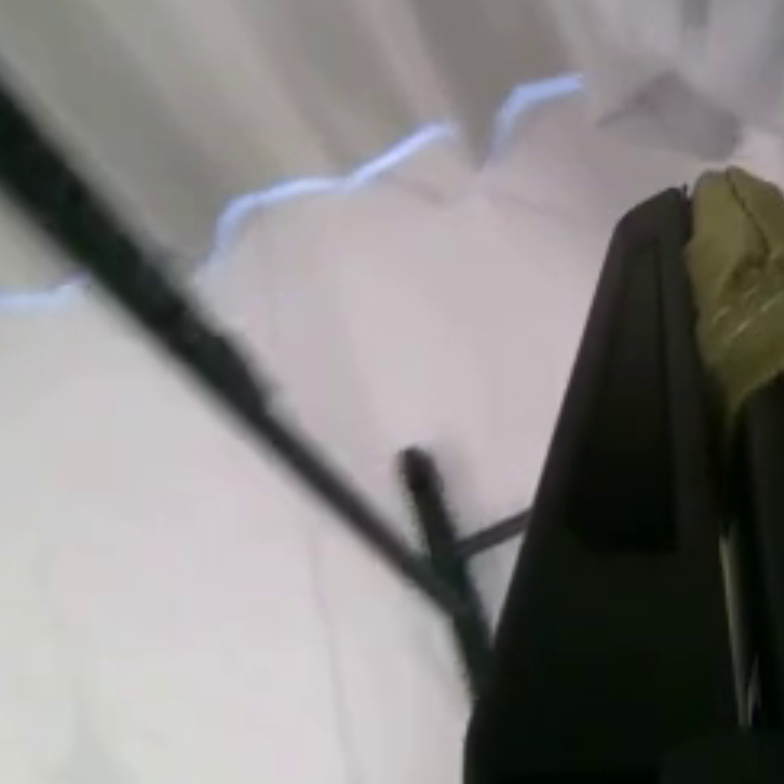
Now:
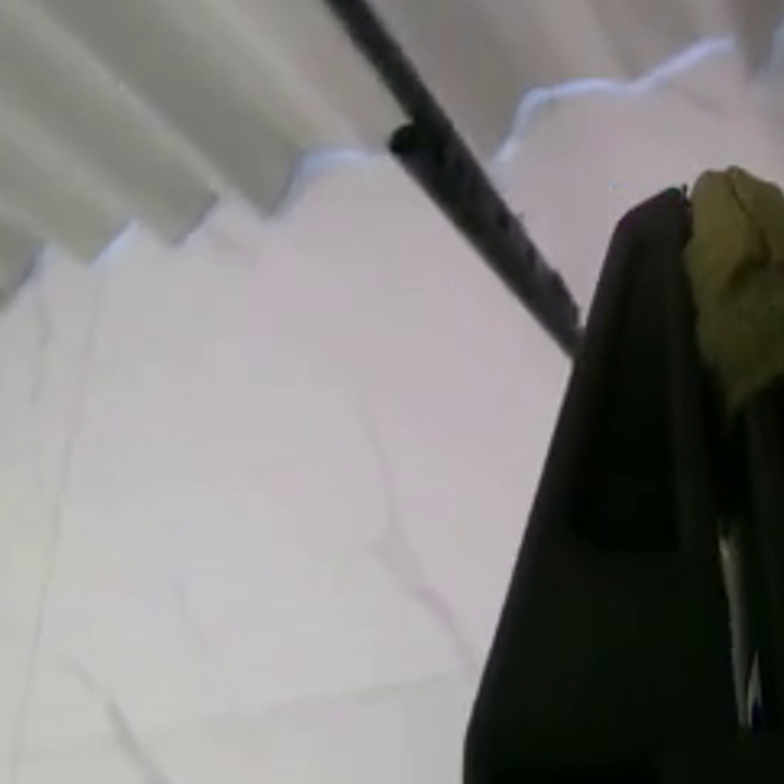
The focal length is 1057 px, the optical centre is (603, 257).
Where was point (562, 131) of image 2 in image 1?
[273, 239]
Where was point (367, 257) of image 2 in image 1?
[45, 412]
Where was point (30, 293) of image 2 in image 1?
out of view
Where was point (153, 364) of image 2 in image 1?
out of view
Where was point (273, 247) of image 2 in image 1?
out of view
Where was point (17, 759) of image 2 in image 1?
out of view
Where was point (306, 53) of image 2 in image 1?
out of view
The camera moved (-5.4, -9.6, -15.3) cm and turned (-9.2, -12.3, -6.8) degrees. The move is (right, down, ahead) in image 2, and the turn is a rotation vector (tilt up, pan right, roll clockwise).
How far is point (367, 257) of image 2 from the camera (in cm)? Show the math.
Match in image 1: (45, 412)
Lens distortion: small
With the camera's turn undone = (45, 412) rotated by (9.2, 12.3, 6.8) degrees = (308, 187)
Shift in y = 187 - 257 = -70 px
Pixels from centre = 187 - 257 = -70 px
Depth = (focal length * move down - pixels from centre * move ahead) / shift = (1057 * (-9.6) - (-70) * (-15.3)) / (-70) = (-10147.2 - 1071) / (-70) = -11218.2 / (-70) = 160.3 cm
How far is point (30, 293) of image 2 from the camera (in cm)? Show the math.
Match in image 1: out of view, so can't triangulate
Estimated depth ≈ 180.9 cm
